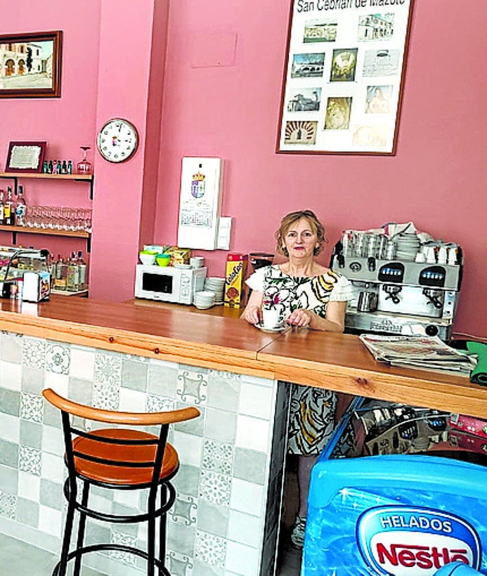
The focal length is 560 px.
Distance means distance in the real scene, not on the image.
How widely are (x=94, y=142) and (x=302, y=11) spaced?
69.0 inches

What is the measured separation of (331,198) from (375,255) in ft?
2.14

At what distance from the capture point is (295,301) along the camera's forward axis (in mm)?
2662

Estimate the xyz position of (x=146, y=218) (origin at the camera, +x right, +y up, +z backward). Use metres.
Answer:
(-0.68, 0.49, -3.95)

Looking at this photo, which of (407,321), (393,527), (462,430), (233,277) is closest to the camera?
(393,527)

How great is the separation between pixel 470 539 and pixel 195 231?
294 centimetres

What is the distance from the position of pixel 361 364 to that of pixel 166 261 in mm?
2300

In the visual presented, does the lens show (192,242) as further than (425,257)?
Yes

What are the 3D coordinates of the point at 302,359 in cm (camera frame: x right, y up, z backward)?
(18, -22, -171)

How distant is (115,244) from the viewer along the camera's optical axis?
396cm

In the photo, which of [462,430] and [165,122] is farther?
[165,122]

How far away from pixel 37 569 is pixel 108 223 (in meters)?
2.39

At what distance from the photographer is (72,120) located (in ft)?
14.0

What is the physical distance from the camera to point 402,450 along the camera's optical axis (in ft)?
5.62

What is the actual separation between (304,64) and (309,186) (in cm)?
78

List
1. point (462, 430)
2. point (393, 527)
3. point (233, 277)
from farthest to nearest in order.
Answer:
1. point (233, 277)
2. point (462, 430)
3. point (393, 527)

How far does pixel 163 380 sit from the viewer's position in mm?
1983

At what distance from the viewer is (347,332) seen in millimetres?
3104

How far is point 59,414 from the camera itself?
2148mm

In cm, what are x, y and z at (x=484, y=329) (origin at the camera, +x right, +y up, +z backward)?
(143, -25, -332)

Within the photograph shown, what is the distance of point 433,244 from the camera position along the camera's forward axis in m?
3.07

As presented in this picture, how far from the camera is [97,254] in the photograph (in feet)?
13.2

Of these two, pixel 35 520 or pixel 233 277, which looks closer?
pixel 35 520
